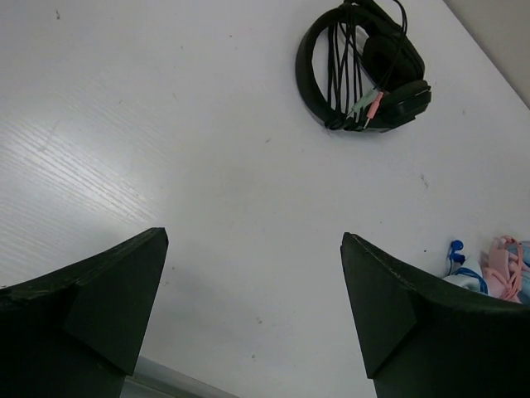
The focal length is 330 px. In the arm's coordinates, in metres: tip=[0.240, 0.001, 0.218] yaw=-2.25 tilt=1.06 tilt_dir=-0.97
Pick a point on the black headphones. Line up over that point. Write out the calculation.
Black headphones: pixel (391, 61)
Where the gripper would land: (168, 236)
Gap right in the picture ≈ 0.262 m
Gap up in the picture ≈ 0.226 m
Picture right, in the arm's axes = (cos(yaw), sin(yaw)) = (cos(-2.25), sin(-2.25)) = (-0.628, -0.778)
Picture up, in the arm's axes = (-sin(yaw), cos(yaw)) = (0.778, -0.628)
Move = gap right × picture right + gap up × picture up = 0.262 × (-0.628, -0.778) + 0.226 × (0.778, -0.628) = (0.011, -0.346) m
Goal = tip + move = (0.240, 0.001) + (0.011, -0.346) = (0.251, -0.345) m
Length of the move = √(0.011² + (-0.346)²) = 0.346 m
Lined up before moving (within 0.02 m)? 0.346 ≥ 0.02, so no
